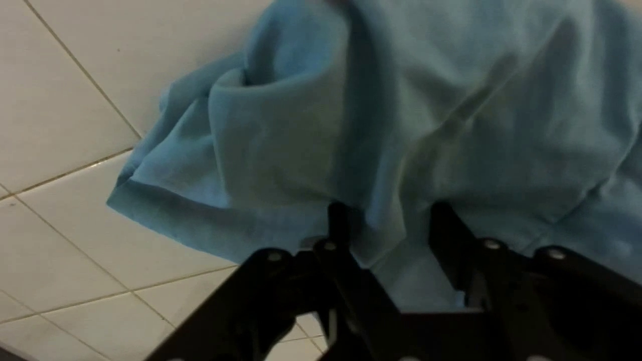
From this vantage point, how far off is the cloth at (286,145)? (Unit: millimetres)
139 mm

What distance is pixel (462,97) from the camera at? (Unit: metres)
0.131 m

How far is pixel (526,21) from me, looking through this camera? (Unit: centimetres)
12.4 cm

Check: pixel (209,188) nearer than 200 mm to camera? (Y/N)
Y

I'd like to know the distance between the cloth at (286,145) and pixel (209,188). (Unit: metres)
0.041 m

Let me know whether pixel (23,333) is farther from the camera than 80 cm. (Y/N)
N

